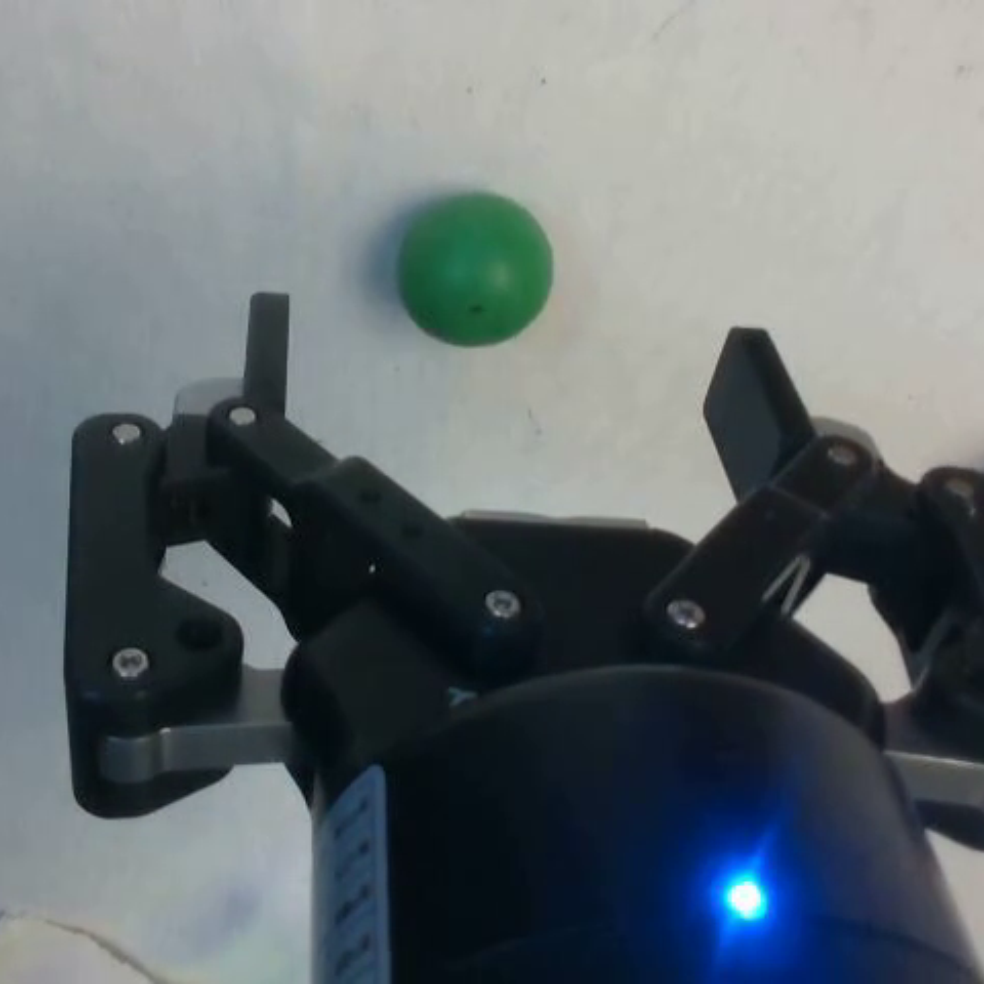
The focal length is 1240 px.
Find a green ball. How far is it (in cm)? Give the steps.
Position in the image: (476, 255)
Opposite edges: (398, 269), (552, 269)
Size in the image = 552 - 398 = 154 px
Actual size: about 4.3 cm
Depth = focal length * actual size / size in the image = 1240 * 4.3 / 154 = 34.6 cm
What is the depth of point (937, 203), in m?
0.365
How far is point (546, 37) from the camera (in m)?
0.339
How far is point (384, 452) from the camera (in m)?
0.419
